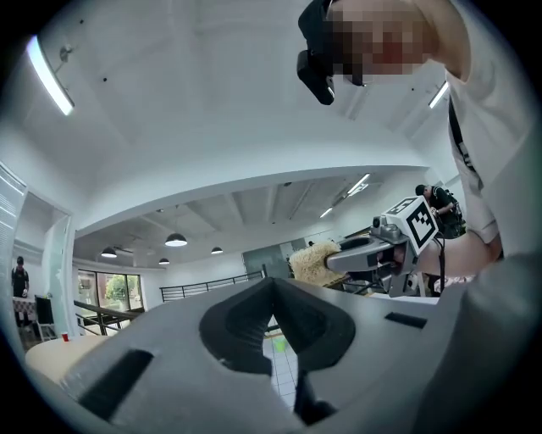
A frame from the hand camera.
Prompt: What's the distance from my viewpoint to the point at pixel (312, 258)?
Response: ~0.6 ft

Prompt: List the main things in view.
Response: Gripper jaws, a person in a headset, a fluffy tan object, a black-and-white marker, ceiling lights, railings, windows

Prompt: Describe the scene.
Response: A wide fisheye view shows a large white indoor space with hanging lamps, railings and windows in the background. A person wearing a dark headset leans in from the upper right, near a grey device that has a fluffy tan object at its tip. Dark gripper jaws fill the lower middle, and other people stand farther back.

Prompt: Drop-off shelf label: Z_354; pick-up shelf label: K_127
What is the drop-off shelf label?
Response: Z_354

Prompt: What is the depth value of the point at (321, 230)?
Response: ~23.9 ft

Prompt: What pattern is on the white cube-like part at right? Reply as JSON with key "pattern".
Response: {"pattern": "black-and-white square fiducial marker"}

